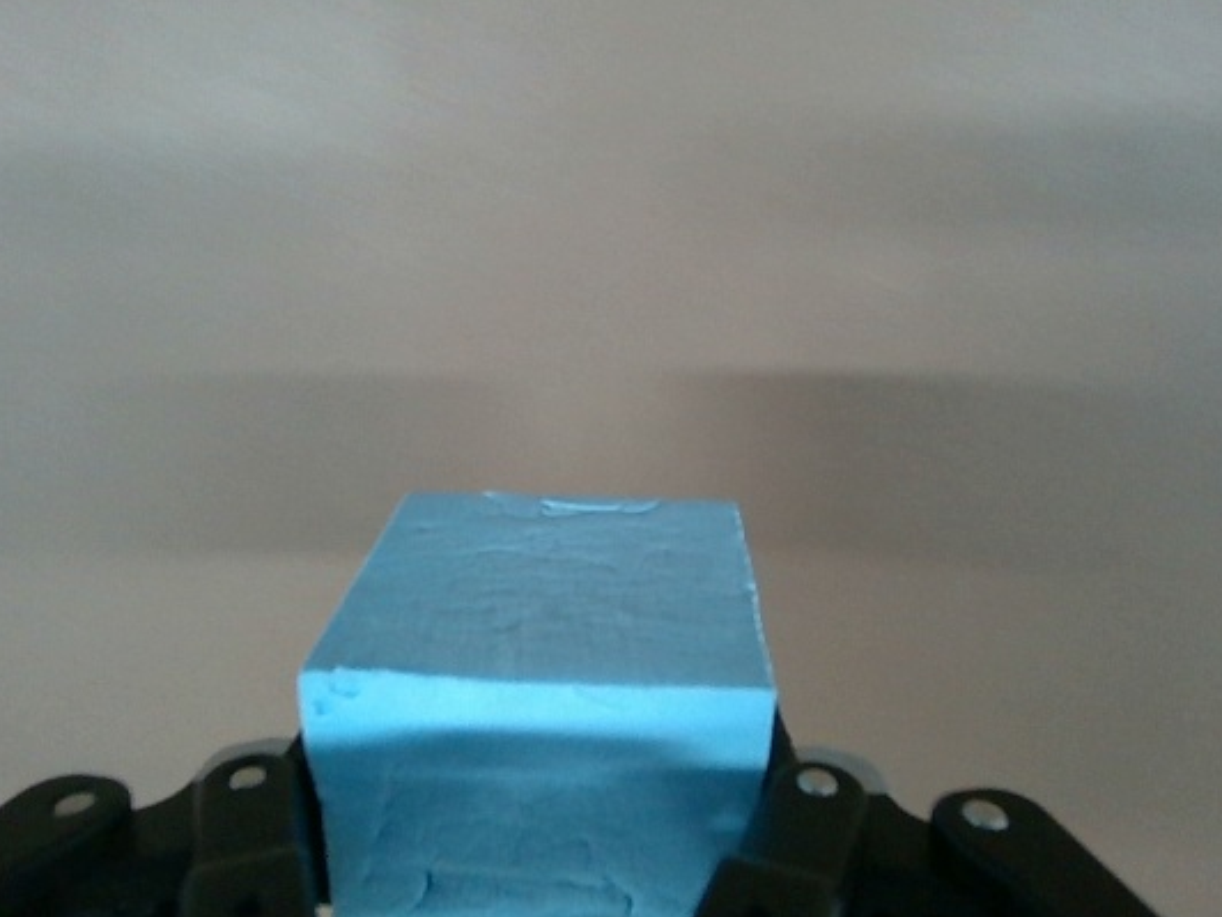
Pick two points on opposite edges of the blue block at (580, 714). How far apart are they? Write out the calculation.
Actual size: about 6.3 cm
Endpoints: (301, 709), (772, 718)
Size in the image = sqrt((772 - 301)^2 + (718 - 709)^2) = 471 px
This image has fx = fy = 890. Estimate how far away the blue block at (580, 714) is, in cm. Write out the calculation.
Depth = focal length * actual size / size in the image = 890 * 6.3 / 471 = 11.9 cm
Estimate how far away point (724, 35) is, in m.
0.256
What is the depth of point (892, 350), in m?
0.277
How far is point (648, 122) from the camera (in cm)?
26.4
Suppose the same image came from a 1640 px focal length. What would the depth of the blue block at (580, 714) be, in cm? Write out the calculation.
Depth = focal length * actual size / size in the image = 1640 * 6.3 / 471 = 21.9 cm
